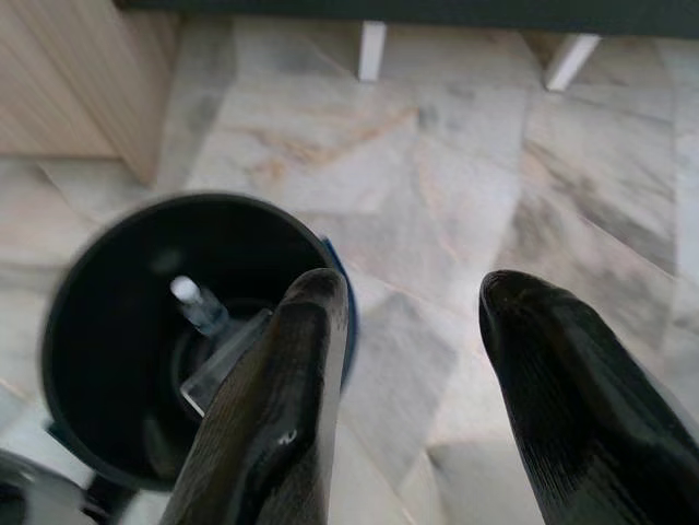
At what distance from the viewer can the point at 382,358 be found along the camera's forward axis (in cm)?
71.0

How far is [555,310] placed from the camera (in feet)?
0.230

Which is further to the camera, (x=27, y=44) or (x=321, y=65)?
(x=321, y=65)

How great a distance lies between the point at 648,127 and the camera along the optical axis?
903 mm

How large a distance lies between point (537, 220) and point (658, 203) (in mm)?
248

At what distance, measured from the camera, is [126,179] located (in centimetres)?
80.4

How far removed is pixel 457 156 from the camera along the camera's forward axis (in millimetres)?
854

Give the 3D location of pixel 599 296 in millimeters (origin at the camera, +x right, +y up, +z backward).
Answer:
(437, -71, -777)

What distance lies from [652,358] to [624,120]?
480 mm

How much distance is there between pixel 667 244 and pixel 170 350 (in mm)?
886

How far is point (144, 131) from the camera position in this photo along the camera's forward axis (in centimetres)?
76.5

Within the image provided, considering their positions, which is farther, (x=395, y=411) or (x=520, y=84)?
(x=520, y=84)

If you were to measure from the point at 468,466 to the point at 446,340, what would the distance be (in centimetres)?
19.0

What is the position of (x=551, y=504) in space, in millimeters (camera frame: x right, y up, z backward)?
(32, -40, -71)

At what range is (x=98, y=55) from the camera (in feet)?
1.946

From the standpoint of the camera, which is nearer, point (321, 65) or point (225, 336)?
point (225, 336)

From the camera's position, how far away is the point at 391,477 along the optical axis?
25.58 inches

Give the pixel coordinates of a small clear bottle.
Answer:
[201, 308]
